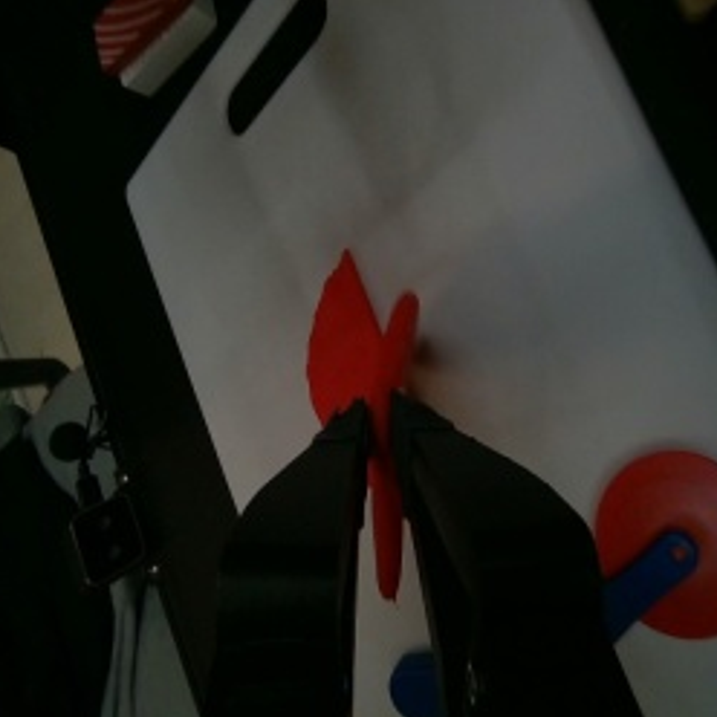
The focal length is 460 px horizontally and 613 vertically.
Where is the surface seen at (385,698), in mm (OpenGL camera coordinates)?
(16, -148, -260)

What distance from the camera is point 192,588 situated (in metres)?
0.338

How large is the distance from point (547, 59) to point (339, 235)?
120mm

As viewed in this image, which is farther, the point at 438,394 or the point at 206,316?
the point at 206,316

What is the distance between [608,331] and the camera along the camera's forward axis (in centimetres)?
19.6

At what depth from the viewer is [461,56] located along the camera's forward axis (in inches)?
8.71

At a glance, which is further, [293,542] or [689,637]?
[689,637]

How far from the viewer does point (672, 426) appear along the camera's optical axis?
0.186m

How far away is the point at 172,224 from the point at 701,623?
343 millimetres

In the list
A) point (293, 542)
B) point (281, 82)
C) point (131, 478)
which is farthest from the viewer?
point (131, 478)

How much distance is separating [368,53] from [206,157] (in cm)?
12.4

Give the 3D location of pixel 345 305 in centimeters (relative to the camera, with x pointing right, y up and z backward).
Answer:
(-0.7, 2.2, -25.4)

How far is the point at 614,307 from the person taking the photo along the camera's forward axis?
0.194 metres

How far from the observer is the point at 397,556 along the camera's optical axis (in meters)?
0.140

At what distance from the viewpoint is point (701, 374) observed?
0.592ft

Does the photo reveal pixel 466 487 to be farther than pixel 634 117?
No

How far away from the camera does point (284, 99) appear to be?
0.272 m

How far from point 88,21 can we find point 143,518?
30.3 centimetres

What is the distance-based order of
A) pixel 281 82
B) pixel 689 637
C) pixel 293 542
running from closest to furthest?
pixel 293 542 < pixel 689 637 < pixel 281 82

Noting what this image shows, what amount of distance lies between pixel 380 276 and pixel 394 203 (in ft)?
0.097

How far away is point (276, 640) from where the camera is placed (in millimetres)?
69

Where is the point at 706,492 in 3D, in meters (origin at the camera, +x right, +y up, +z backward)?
(0.139, -0.040, -0.179)

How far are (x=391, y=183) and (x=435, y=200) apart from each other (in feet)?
0.085
